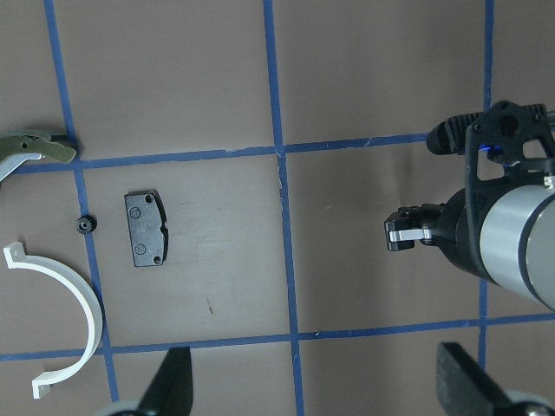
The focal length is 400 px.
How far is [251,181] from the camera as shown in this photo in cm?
47.7

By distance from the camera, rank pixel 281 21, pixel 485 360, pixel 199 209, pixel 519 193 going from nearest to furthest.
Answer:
pixel 519 193 → pixel 281 21 → pixel 199 209 → pixel 485 360

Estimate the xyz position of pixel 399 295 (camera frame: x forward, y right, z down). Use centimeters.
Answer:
(50.4, 15.0, 10.7)

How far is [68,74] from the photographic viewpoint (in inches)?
17.85

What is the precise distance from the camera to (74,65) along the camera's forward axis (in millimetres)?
451

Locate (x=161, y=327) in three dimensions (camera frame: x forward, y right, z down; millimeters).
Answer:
(510, -150, 149)

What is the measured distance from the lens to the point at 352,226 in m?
0.488

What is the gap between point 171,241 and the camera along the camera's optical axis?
0.490 m

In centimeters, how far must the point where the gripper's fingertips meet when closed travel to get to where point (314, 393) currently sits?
41.4

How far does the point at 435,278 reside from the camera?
1.642 ft

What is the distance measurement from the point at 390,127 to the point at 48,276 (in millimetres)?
451

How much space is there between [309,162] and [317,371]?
0.890 ft

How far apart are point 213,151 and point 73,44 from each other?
7.62 inches

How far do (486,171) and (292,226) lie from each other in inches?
9.38

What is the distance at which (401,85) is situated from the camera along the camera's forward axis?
0.458m

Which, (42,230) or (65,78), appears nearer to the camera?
(65,78)

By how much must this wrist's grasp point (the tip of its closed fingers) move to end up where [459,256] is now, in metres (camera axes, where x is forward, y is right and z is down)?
(0.141, 0.122, -0.023)

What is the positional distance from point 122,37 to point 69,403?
1.531 feet

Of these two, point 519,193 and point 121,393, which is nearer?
point 519,193

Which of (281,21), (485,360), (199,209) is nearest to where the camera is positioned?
(281,21)

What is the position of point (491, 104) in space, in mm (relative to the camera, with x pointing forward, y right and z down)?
(462, 243, -121)

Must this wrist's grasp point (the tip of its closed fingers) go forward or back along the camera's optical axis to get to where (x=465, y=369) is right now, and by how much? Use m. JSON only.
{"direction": "back", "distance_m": 0.037}

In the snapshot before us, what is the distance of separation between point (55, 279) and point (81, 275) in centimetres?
3.3

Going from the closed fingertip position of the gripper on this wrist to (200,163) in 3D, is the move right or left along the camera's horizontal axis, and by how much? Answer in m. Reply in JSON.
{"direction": "left", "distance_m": 0.105}

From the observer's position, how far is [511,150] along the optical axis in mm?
274

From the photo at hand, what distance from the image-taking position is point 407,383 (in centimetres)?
52.7

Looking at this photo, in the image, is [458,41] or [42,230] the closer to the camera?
[458,41]
